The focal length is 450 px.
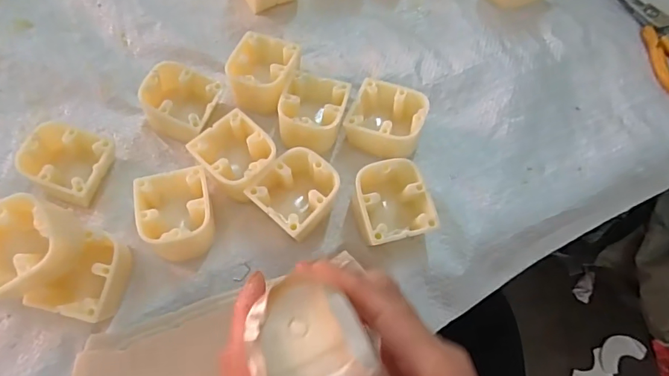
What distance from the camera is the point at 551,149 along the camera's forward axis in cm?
37.6

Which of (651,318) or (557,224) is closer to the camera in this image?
(557,224)

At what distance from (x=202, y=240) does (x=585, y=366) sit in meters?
1.026

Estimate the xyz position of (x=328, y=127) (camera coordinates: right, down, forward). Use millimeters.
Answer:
(-6, -46, 340)

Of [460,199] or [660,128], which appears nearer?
[460,199]

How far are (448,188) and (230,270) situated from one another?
0.177m

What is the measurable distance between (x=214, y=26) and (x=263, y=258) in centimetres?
22.9

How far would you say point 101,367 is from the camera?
247 millimetres

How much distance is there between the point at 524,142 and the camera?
372 millimetres

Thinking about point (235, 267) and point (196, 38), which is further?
point (196, 38)

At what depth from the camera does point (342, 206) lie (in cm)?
34.2

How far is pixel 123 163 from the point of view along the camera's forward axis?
0.339m

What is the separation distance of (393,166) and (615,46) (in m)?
0.266

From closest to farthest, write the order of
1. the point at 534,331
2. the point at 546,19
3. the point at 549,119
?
the point at 549,119, the point at 546,19, the point at 534,331

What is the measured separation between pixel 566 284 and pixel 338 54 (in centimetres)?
92.8

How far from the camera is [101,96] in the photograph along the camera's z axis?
362mm

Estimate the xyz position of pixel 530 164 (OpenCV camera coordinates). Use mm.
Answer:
(153, -18, 368)

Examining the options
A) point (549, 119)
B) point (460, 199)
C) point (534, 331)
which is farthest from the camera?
point (534, 331)

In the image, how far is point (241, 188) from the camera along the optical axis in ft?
1.008

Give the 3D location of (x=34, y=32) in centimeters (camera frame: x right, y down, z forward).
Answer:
(-27.0, -14.0, 38.0)

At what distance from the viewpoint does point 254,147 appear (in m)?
0.327

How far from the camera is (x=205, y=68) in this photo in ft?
1.265

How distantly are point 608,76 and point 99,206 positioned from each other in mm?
443
